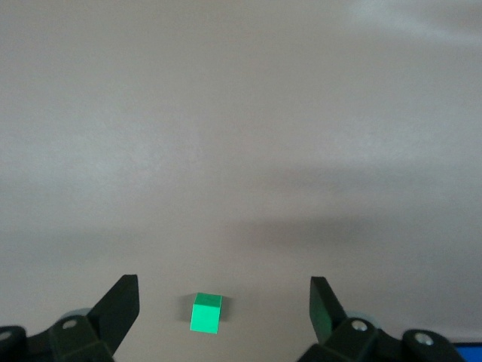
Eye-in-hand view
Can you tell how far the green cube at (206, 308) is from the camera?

365 mm

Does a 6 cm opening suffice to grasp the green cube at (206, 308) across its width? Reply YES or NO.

YES

